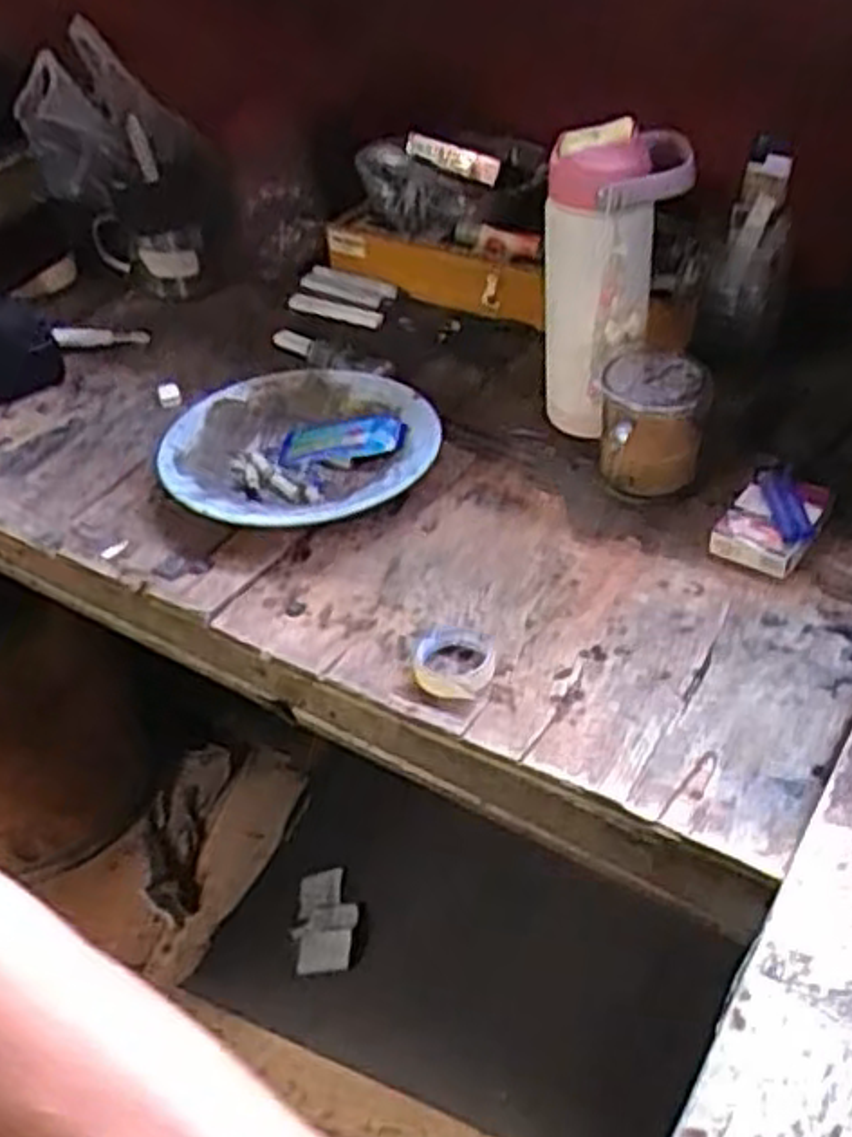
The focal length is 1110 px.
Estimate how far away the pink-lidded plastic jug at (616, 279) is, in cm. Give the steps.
Opposite edges: (665, 130), (565, 436)
Physical span ≈ 23.0 cm
Apparent span = sqrt((665 - 565)^2 + (436 - 130)^2) = 322 px
Depth = focal length * physical span / apparent span = 1110 * 23.0 / 322 = 79.3 cm
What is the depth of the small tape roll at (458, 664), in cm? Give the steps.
Opposite edges: (410, 664), (495, 664)
Physical span ≈ 5.1 cm
Apparent span = 495 - 410 = 85 px
Depth = focal length * physical span / apparent span = 1110 * 5.1 / 85 = 66.6 cm
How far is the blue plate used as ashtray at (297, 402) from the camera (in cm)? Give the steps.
Opposite edges: (156, 449), (440, 449)
Physical span ≈ 20.5 cm
Apparent span = 440 - 156 = 284 px
Depth = focal length * physical span / apparent span = 1110 * 20.5 / 284 = 80.1 cm
